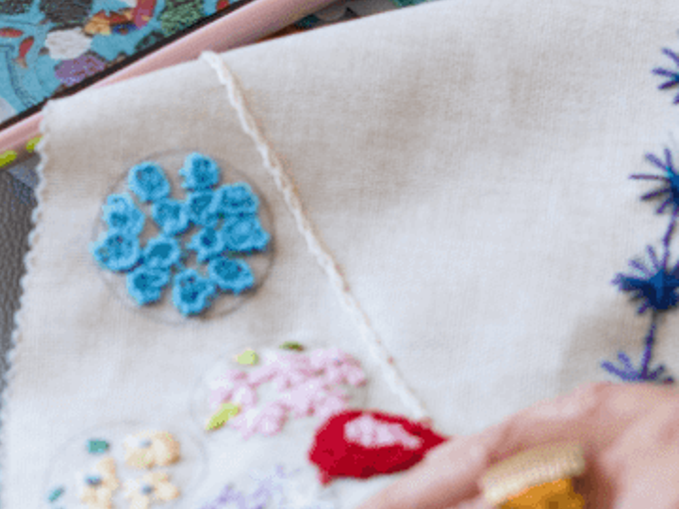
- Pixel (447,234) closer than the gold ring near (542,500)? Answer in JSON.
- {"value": false}
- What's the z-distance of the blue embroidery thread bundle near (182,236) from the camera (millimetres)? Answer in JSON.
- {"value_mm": 449}
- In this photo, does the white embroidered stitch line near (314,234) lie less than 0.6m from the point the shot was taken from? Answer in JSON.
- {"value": true}
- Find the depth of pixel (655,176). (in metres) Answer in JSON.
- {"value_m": 0.446}
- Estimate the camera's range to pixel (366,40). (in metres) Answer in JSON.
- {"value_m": 0.459}
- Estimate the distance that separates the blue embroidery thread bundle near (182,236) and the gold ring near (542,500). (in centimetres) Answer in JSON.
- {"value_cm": 11.6}
